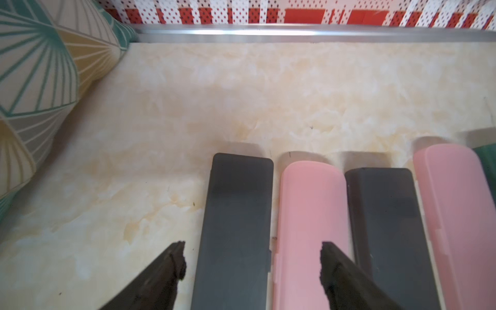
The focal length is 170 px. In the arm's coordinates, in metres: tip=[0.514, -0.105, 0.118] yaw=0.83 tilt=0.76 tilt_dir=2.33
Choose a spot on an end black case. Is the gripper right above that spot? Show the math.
End black case: pixel (236, 214)
Spot straight below the gripper: (244, 231)
Error right in the image ≈ -0.009 m
Error up in the image ≈ 0.015 m
Image right, in the arm's axes = (cos(yaw), sin(yaw)) = (cos(0.83), sin(0.83)) = (0.675, 0.738)
Image up, in the arm's axes = (-sin(yaw), cos(yaw)) = (-0.738, 0.675)
Move = error right * image right + error up * image up = -0.009 * (0.675, 0.738) + 0.015 * (-0.738, 0.675) = (-0.017, 0.003) m
Target = tip + move = (0.514, -0.105) + (-0.017, 0.003) = (0.497, -0.102) m
Distance to move = sqrt((-0.017)^2 + 0.003^2) = 0.017 m
Lined up (within 0.02 m)? 0.017 < 0.02, so yes
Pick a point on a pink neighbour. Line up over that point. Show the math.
Pink neighbour: pixel (308, 214)
Spot straight below the gripper: (244, 231)
Error right in the image ≈ 0.069 m
Error up in the image ≈ 0.015 m
Image right, in the arm's axes = (cos(yaw), sin(yaw)) = (cos(0.83), sin(0.83)) = (0.675, 0.738)
Image up, in the arm's axes = (-sin(yaw), cos(yaw)) = (-0.738, 0.675)
Move = error right * image right + error up * image up = 0.069 * (0.675, 0.738) + 0.015 * (-0.738, 0.675) = (0.036, 0.061) m
Target = tip + move = (0.514, -0.105) + (0.036, 0.061) = (0.550, -0.044) m
Distance to move = sqrt(0.036^2 + 0.061^2) = 0.071 m
Lined up already (within 0.02 m)? 0.071 >= 0.02, so no
